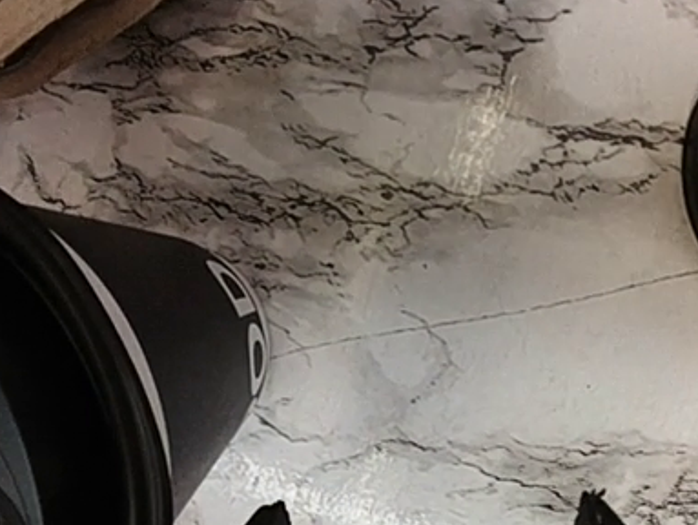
The distance from the camera to pixel (104,376) comes out to 81 millimeters.
The camera is separated from pixel (573,197) by 177 millimeters.
From the viewpoint of this photo, pixel (669,110) is 170 millimeters away.
The distance from the camera to pixel (345,407) is 191 millimeters.
distance from pixel (290,194) to pixel (669,110) is roughly 120 millimeters
Of pixel (157,102) and pixel (677,51), the one farther from the camera is pixel (157,102).
The segment joining pixel (573,197) and pixel (345,407) has a length of 94 millimeters.
